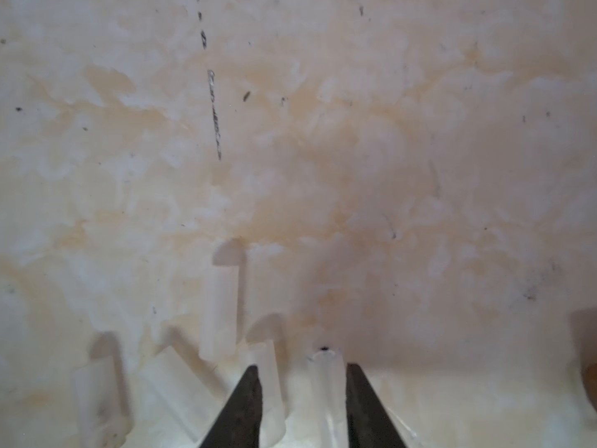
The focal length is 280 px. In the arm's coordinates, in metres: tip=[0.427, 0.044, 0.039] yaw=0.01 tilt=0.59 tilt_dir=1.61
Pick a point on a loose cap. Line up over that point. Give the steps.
Loose cap: pixel (326, 400)
Going straight down, the gripper lands at: (306, 357)
Gap right in the picture ≈ 0.009 m
Gap up in the picture ≈ -0.017 m
Picture right, in the arm's axes = (cos(yaw), sin(yaw)) = (cos(0.01), sin(0.01)) = (1.000, 0.010)
Picture up, in the arm's axes = (-sin(yaw), cos(yaw)) = (-0.010, 1.000)
Move = gap right × picture right + gap up × picture up = 0.009 × (1.000, 0.010) + (-0.017) × (-0.010, 1.000) = (0.009, -0.017) m
Goal = tip + move = (0.427, 0.044) + (0.009, -0.017) = (0.436, 0.027) m
Distance to move = √(0.009² + (-0.017)²) = 0.019 m
Lined up before moving (within 0.02 m)? 0.019 < 0.02, so yes
